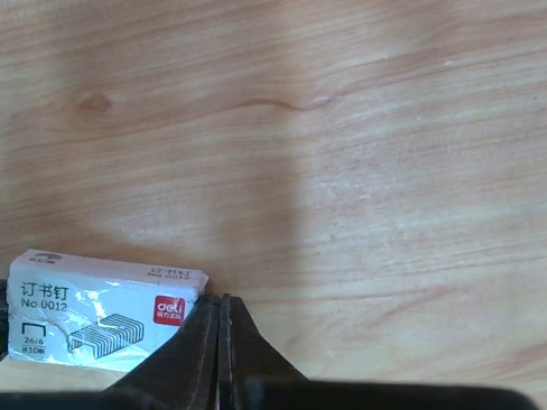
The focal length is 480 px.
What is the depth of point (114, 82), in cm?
13.7
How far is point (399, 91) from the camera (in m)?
0.130
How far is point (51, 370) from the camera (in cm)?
16.5
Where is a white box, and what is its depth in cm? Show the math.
Position in the image: (99, 310)
Opposite edges: (97, 366), (110, 261)
Apparent size = sqrt((110 - 97)**2 + (366 - 261)**2) = 106 px
Physical size ~ 3.1 cm
Distance = focal length * physical size / apparent size = 480 * 3.1 / 106 = 14.0 cm
